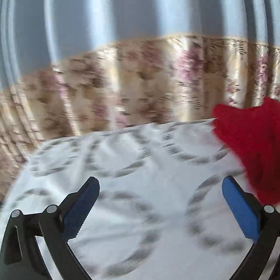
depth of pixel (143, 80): 19 in
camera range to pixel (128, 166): 12 in
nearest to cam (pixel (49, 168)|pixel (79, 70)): pixel (49, 168)
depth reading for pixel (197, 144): 13 in
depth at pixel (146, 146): 14 in
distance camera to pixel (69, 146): 16 in
